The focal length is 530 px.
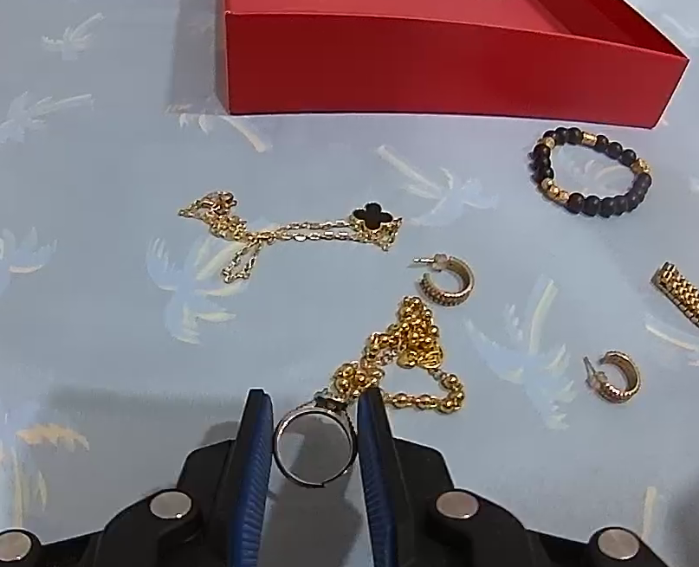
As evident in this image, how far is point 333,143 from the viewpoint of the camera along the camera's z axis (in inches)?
8.44

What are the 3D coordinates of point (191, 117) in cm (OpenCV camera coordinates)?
(-6.8, -7.2, 21.6)

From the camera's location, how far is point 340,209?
190mm

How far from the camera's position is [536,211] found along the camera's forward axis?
0.673 feet

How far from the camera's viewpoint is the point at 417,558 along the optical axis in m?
0.069

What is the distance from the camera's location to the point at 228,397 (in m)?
0.140

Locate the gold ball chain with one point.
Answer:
[410, 353]

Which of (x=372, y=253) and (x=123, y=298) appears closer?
(x=123, y=298)

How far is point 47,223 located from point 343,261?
108mm

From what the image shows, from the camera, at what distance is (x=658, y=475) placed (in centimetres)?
13.8

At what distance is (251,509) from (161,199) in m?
0.133

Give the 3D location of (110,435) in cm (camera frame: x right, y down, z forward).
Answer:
(-6.3, 4.1, 12.7)

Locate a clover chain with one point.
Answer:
(303,232)

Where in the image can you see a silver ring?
(314, 447)

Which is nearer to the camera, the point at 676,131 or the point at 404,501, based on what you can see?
the point at 404,501

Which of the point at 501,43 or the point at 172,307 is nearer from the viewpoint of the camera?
the point at 172,307

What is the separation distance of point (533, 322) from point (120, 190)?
6.10 inches

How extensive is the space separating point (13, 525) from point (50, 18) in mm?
305

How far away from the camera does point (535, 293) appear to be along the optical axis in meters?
0.178

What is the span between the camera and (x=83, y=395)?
0.133m
